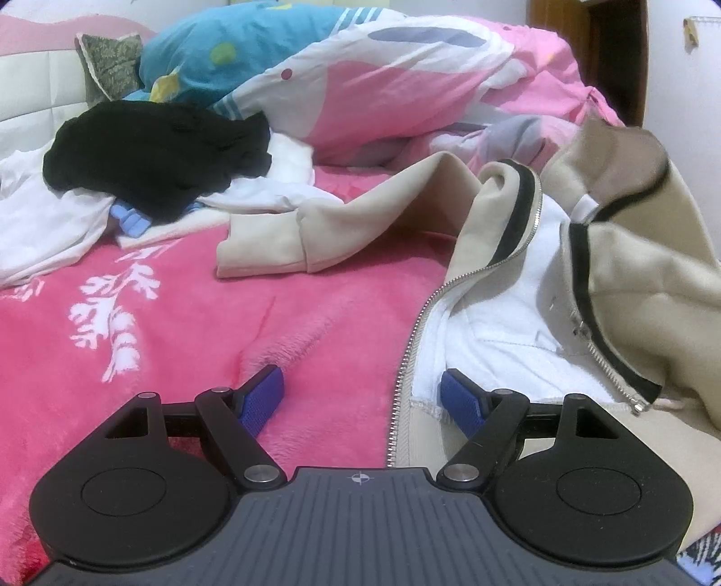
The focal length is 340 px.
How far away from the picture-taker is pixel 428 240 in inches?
11.21

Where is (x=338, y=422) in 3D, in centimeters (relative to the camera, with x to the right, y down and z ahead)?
(-0.9, 4.8, 12.6)

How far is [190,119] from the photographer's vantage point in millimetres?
367

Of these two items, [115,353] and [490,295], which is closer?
[115,353]

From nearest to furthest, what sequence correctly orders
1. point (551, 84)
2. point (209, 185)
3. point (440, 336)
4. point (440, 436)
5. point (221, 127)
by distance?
1. point (440, 436)
2. point (440, 336)
3. point (209, 185)
4. point (221, 127)
5. point (551, 84)

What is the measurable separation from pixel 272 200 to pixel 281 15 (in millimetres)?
491

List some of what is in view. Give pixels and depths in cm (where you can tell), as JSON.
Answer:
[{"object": "pink blanket", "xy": [203, 315], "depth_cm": 17.9}, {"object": "beige zip jacket", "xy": [631, 280]}, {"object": "black garment", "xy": [152, 153], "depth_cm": 29.0}, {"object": "pillow", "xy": [235, 40], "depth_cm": 45.6}, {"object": "quilt", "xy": [405, 81], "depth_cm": 47.9}]

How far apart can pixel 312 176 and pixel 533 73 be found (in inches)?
22.75

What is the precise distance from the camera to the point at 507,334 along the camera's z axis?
0.185 metres

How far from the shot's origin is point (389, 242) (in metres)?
0.277

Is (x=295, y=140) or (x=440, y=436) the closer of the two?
(x=440, y=436)

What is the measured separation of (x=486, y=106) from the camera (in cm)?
54.4

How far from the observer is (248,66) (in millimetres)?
488

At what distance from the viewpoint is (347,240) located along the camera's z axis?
230mm

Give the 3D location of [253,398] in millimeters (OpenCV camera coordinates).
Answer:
(-36, 33, 105)

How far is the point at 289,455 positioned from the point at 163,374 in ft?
0.235

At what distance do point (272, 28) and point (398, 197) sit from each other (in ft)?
1.777

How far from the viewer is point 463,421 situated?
0.359 feet
